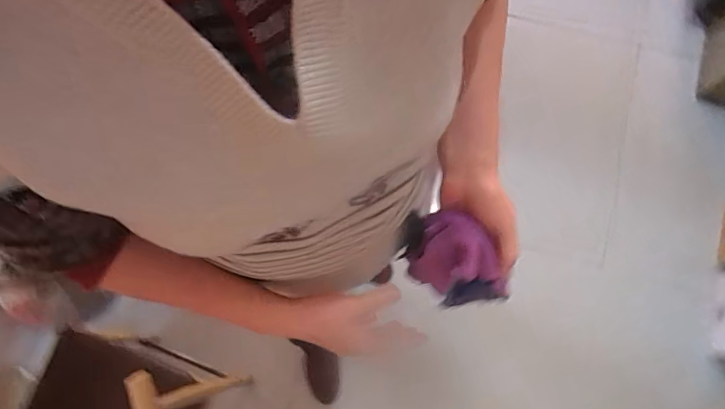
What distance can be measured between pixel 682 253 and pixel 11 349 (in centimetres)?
209.7

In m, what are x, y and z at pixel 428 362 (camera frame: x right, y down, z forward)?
(0.229, 0.542, 1.655)

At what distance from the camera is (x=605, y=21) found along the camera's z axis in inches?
72.60

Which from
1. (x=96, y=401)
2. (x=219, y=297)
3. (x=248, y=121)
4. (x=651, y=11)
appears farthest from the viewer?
(x=651, y=11)

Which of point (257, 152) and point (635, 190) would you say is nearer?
point (257, 152)

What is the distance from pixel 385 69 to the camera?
30.2 centimetres

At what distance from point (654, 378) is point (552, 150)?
80.0cm

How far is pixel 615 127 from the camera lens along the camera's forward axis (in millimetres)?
1672

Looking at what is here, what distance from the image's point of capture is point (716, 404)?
1333 mm

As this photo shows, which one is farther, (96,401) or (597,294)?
(597,294)

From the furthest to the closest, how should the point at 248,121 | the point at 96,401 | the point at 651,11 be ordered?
1. the point at 651,11
2. the point at 96,401
3. the point at 248,121

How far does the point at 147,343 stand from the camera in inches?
50.51

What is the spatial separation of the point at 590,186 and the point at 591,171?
5.4 centimetres

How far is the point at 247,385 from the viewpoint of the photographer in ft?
4.697

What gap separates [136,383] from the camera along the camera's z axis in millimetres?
778

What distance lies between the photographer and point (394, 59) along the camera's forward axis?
30.2cm

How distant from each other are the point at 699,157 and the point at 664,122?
0.159 m

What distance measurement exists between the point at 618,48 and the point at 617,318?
0.971m

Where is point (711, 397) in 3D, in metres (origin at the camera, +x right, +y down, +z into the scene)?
(0.977, 0.538, 1.344)

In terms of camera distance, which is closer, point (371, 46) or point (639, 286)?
point (371, 46)

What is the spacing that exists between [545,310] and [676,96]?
0.860 metres

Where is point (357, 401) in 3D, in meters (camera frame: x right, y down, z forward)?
(-0.018, 0.638, 1.558)

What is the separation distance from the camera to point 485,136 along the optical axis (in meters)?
0.498
